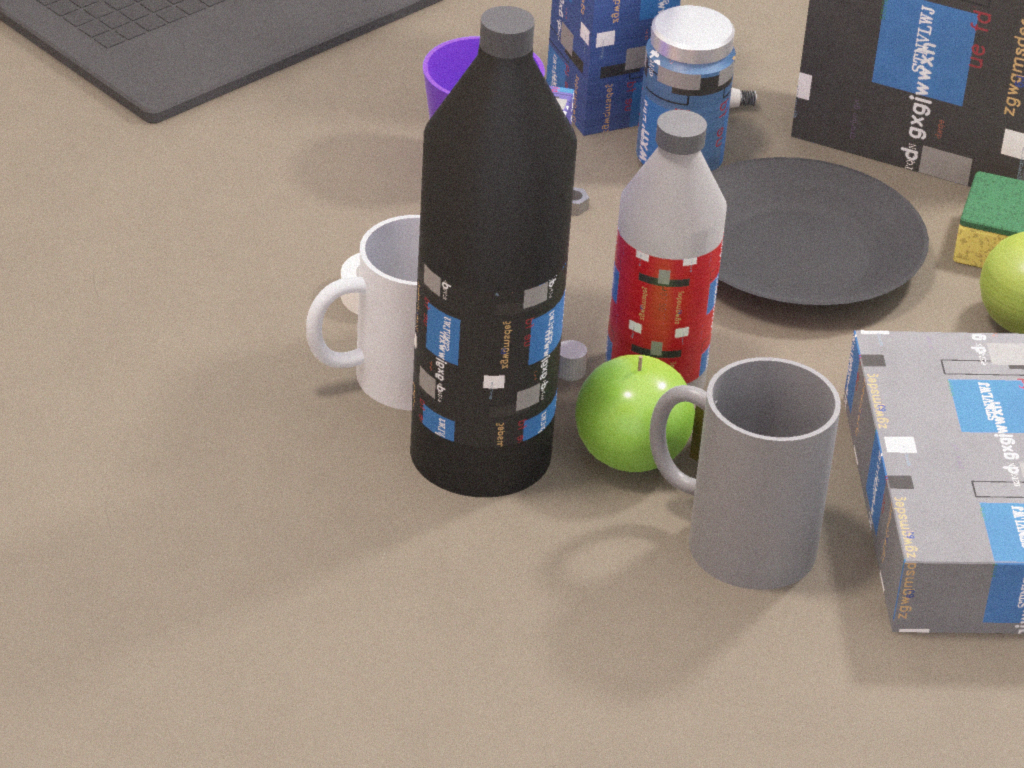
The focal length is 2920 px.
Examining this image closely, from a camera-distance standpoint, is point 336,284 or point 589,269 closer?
point 336,284

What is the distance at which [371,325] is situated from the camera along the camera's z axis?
1.812m

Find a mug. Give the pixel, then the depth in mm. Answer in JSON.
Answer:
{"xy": [755, 474], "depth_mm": 1670}

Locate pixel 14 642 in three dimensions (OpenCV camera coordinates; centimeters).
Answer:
(-28.2, 14.7, 165.4)

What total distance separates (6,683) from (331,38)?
69.8 centimetres

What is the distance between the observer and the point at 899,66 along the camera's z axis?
6.689 ft

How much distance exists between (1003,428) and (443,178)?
0.385 meters

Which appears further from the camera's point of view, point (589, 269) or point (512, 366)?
point (589, 269)

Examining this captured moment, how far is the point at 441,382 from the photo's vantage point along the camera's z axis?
5.682ft

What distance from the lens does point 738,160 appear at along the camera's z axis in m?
2.082

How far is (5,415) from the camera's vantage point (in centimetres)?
181.2

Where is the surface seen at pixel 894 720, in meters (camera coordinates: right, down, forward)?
(0.216, 0.190, 1.643)

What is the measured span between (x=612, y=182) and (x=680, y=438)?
1.079 ft

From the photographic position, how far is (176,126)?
207.7 cm

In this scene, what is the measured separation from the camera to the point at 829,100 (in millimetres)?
2078

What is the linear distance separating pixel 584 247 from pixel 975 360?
0.303m

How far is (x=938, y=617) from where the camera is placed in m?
1.694

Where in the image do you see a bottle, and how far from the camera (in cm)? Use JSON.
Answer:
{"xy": [668, 253], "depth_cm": 178.2}

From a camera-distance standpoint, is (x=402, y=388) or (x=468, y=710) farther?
(x=402, y=388)
